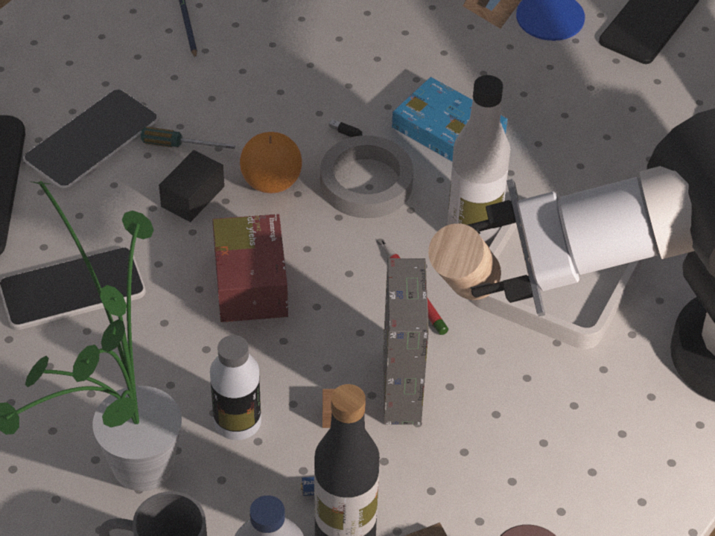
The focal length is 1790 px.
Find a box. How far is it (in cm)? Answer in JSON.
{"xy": [405, 340], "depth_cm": 172.5}
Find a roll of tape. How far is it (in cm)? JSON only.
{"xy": [361, 201], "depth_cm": 199.7}
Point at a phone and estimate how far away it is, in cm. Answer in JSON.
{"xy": [66, 288], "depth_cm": 193.1}
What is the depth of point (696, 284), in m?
1.81
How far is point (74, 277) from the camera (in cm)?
194.1
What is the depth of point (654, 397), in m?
1.86
